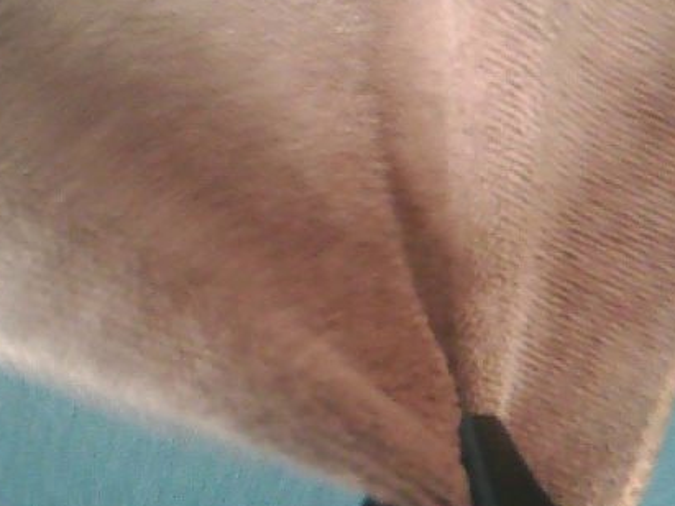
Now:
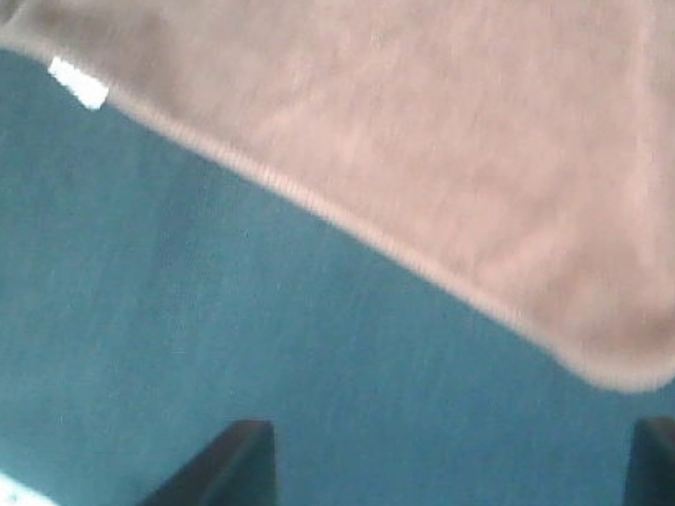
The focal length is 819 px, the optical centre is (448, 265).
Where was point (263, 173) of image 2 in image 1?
out of view
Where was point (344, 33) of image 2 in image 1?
out of view
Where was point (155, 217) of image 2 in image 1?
out of view
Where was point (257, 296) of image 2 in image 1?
out of view
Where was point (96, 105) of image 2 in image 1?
out of view
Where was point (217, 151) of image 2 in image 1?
out of view
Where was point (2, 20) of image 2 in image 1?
out of view
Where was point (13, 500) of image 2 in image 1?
out of view
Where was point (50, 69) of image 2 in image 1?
out of view
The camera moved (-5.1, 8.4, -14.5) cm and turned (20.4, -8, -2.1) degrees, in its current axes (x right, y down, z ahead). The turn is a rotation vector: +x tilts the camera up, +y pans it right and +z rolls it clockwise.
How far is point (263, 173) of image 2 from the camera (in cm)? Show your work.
In image 1: out of view, so can't triangulate
Depth by eye ≈ 34.2 cm
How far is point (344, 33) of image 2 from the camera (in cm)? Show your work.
In image 1: out of view, so can't triangulate
Depth by eye ≈ 32.6 cm
